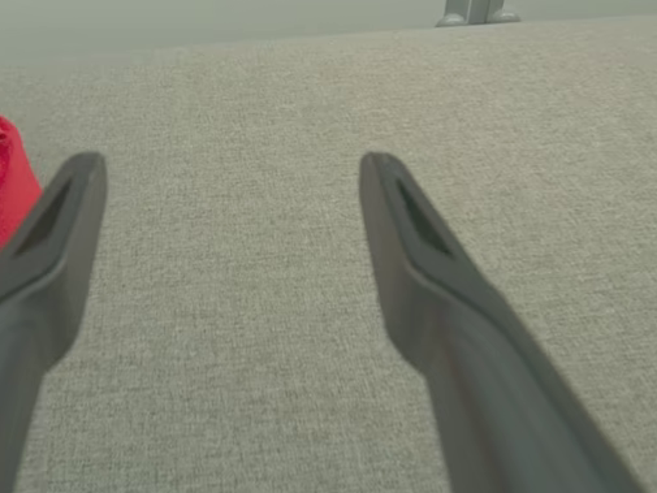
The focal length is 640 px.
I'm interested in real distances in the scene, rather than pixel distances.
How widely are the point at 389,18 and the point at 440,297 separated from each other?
0.757 m

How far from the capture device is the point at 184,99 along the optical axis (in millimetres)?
361

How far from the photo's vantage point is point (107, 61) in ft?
1.349

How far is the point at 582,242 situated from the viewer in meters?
0.284

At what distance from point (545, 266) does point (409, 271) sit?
20.1cm

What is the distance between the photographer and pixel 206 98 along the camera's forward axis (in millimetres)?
361

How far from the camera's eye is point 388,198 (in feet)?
0.312

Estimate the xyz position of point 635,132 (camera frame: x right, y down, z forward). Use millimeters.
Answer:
(155, -60, 348)

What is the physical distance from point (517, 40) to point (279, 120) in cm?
20.4

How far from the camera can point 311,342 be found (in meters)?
0.240

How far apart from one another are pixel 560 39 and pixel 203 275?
32.3 cm

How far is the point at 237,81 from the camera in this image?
38.4 centimetres

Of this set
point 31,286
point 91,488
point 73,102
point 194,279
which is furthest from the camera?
point 73,102

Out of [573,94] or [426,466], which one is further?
[573,94]

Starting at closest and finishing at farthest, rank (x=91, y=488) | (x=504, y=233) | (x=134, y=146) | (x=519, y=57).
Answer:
(x=91, y=488)
(x=504, y=233)
(x=134, y=146)
(x=519, y=57)

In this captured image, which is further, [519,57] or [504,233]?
[519,57]

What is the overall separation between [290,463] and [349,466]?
0.018 m

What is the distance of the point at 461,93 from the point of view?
373mm

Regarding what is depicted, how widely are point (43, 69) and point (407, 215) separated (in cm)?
38.4

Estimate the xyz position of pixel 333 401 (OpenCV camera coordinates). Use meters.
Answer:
(0.001, 0.050, 0.225)

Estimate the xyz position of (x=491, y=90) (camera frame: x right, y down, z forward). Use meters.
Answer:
(0.093, -0.090, 0.377)

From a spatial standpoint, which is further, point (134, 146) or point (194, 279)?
point (134, 146)

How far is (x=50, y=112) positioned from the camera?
34.8 centimetres
